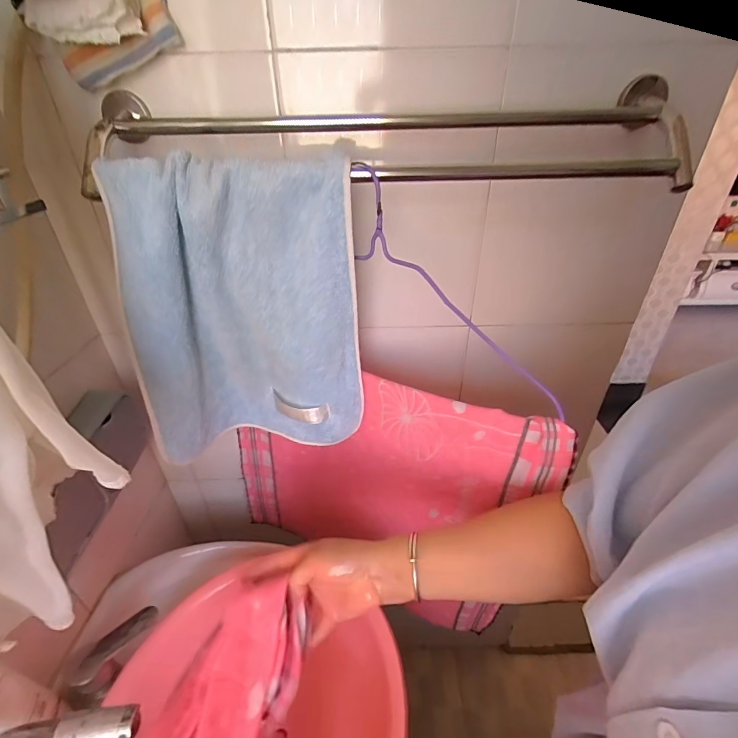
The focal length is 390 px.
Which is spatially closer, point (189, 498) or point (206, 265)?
point (206, 265)

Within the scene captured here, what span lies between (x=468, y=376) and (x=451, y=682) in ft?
3.772

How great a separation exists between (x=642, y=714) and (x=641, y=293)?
533mm

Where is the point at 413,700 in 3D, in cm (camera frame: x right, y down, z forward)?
(13.9, 102.4, 120.5)

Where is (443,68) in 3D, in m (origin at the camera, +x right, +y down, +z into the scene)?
(0.088, -0.356, 0.461)

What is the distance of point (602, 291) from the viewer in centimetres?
57.1

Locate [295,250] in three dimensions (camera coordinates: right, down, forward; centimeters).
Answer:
(-7.8, -12.5, 41.2)

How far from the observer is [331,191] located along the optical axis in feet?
1.195

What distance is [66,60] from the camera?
1.310ft

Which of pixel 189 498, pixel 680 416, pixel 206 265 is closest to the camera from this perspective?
pixel 680 416

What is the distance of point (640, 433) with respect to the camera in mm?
305

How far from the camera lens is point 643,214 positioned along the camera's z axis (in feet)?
1.598

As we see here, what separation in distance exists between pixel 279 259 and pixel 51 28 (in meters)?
0.269

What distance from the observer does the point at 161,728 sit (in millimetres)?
328

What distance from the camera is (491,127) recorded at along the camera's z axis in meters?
0.413

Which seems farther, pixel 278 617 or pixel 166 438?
pixel 166 438

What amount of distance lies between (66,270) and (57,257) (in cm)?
1.8

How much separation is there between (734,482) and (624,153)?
1.442 feet

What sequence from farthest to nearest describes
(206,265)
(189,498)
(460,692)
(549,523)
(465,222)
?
(460,692)
(189,498)
(465,222)
(206,265)
(549,523)

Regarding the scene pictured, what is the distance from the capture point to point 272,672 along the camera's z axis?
1.167 feet

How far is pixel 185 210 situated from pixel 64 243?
0.271 metres

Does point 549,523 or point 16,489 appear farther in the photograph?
point 549,523

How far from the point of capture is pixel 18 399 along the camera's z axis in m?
0.237
